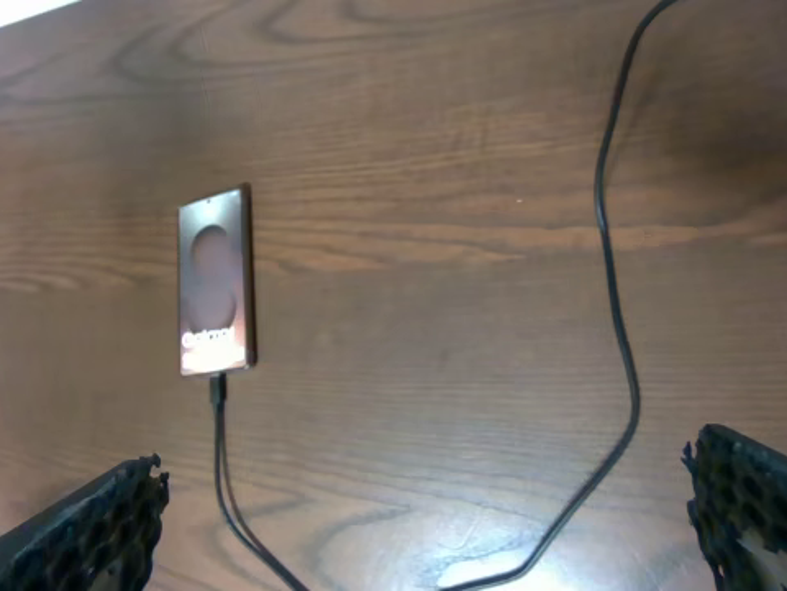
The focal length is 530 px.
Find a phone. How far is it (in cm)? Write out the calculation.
Location: (218, 345)
Opposite edges: (212, 195), (218, 371)
Apparent size = √((218 - 212)² + (371 - 195)²) = 176 px
Physical size ≈ 15.8 cm
Distance = focal length · physical size / apparent size = 530 · 15.8 / 176 = 47.6 cm
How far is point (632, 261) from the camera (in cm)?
35.6
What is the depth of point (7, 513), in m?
0.525
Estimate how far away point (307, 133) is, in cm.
47.0
